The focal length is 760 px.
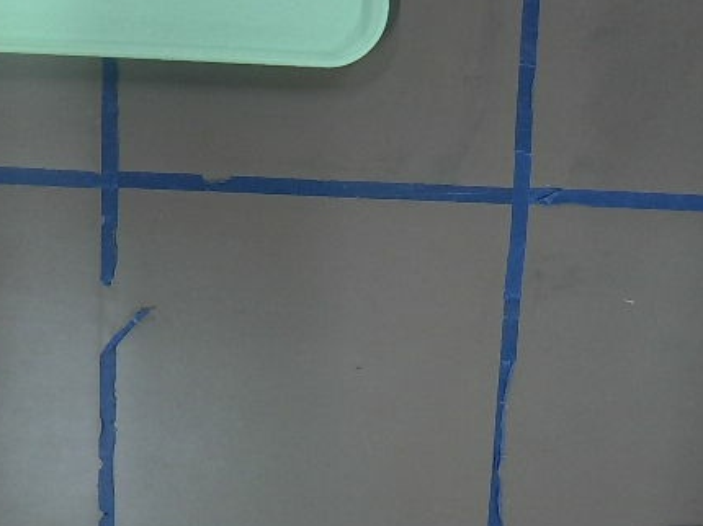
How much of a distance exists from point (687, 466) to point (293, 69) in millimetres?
345

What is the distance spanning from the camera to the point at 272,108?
17.60 inches

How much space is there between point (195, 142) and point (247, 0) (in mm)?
86

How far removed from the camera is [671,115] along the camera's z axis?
44.9cm

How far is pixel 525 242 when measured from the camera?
456mm

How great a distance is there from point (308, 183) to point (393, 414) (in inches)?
5.89

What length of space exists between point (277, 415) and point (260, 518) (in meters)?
0.066

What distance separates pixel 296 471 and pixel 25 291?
0.195 meters

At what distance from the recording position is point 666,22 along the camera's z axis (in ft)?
1.456

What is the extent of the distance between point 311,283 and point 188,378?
9.4 centimetres

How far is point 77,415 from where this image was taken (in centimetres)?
46.3

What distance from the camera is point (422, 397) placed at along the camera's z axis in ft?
1.522

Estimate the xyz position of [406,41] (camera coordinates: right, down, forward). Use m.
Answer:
(0.032, -0.129, 0.444)

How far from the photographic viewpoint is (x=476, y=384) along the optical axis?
46.3cm

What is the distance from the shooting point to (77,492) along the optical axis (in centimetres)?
46.7

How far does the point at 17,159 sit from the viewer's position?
449 mm

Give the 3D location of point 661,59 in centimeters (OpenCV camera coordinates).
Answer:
(18.3, -12.0, 44.6)

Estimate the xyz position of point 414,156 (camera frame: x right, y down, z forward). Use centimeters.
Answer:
(3.7, -6.3, 45.0)
